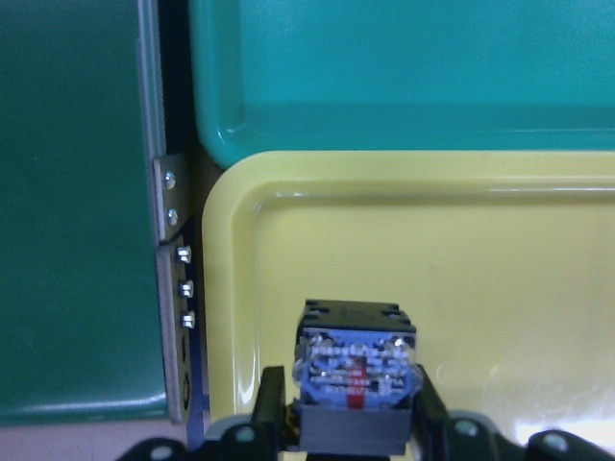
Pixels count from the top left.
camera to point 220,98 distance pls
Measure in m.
0.211 meters.
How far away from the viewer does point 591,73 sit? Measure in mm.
243 millimeters.
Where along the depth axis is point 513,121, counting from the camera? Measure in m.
0.245 meters.
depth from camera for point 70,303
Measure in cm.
17.5 centimeters.
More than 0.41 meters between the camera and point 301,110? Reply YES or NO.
NO.
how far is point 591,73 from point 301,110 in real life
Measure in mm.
161 millimeters.
